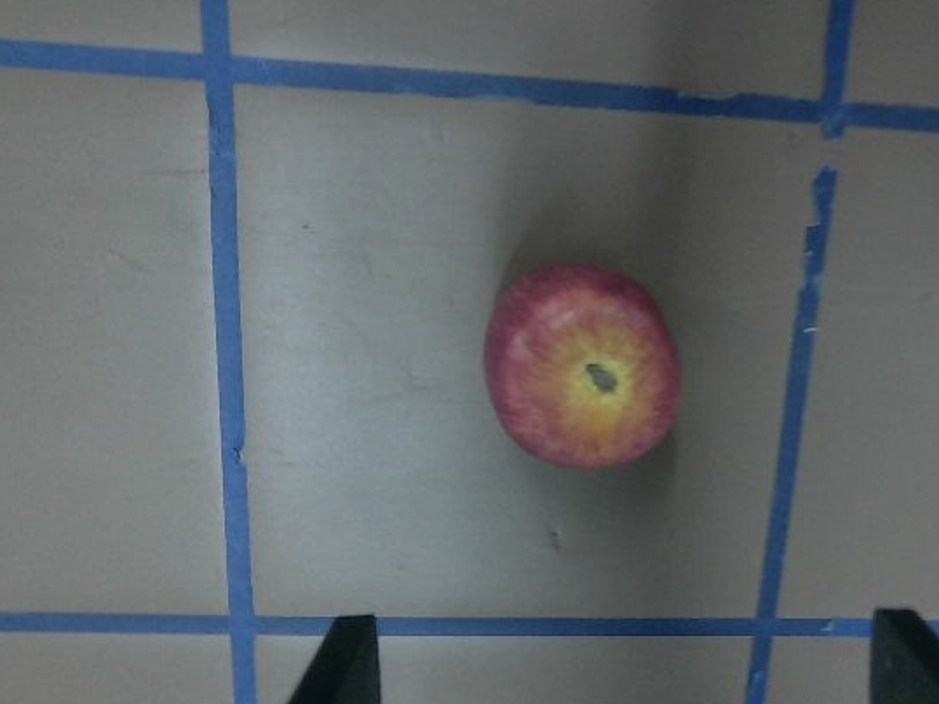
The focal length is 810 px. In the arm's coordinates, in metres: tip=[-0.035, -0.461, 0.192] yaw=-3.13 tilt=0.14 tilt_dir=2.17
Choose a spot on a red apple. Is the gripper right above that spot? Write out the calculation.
Red apple: pixel (580, 361)
Spot straight below the gripper: (565, 422)
Offset right in the image ≈ 0.006 m
Offset up in the image ≈ 0.022 m
Image right, in the arm's axes = (cos(yaw), sin(yaw)) = (cos(-3.13), sin(-3.13)) = (-1.000, -0.012)
Image up, in the arm's axes = (-sin(yaw), cos(yaw)) = (0.012, -1.000)
Move = offset right × image right + offset up × image up = 0.006 × (-1.000, -0.012) + 0.022 × (0.012, -1.000) = (-0.006, -0.022) m
Target = tip + move = (-0.035, -0.461) + (-0.006, -0.022) = (-0.041, -0.483) m
Length of the move = √((-0.006)² + (-0.022)²) = 0.023 m
Lined up (within 0.02 m)? 0.023 ≥ 0.02, so no
